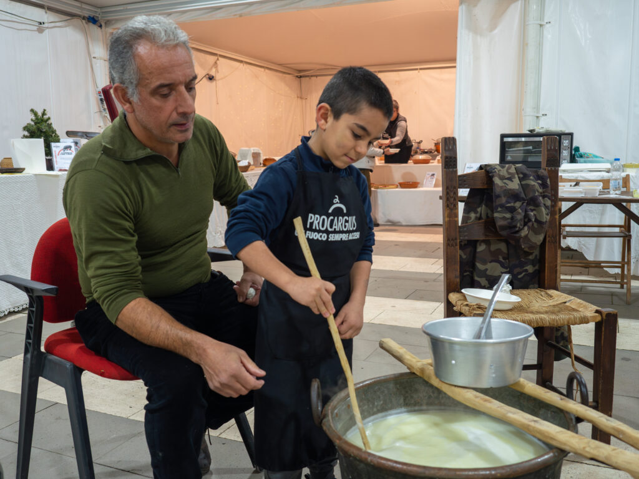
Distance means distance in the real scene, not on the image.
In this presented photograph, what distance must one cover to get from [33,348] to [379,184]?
6259 mm

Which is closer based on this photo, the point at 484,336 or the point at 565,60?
the point at 484,336

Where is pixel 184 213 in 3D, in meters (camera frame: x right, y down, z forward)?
(-0.37, -0.07, 1.47)

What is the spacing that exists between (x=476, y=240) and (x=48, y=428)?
1.84m

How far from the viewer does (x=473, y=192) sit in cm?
208

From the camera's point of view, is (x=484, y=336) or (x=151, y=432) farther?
(x=151, y=432)

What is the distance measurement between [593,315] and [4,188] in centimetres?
328

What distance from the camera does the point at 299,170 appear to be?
4.36ft

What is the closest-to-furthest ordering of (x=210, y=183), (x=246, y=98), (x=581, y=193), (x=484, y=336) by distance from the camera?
(x=484, y=336) → (x=210, y=183) → (x=581, y=193) → (x=246, y=98)

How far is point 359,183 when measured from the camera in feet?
4.91

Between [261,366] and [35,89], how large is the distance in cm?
545

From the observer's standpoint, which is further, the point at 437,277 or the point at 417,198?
the point at 417,198

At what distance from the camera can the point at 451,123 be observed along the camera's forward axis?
10.7 metres

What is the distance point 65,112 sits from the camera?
6027mm

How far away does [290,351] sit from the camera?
1.35 meters

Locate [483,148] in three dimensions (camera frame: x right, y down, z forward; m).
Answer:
(1.54, -0.85, 5.05)

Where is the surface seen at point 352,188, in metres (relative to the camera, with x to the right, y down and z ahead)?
(0.09, -0.14, 1.41)

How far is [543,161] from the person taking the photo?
81.3 inches

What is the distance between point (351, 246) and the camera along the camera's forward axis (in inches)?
55.1

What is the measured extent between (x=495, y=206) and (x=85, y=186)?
4.52 feet

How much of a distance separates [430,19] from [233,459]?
6.87 meters

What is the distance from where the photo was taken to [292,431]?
135cm

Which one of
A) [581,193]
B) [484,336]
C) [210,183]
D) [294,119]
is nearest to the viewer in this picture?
[484,336]
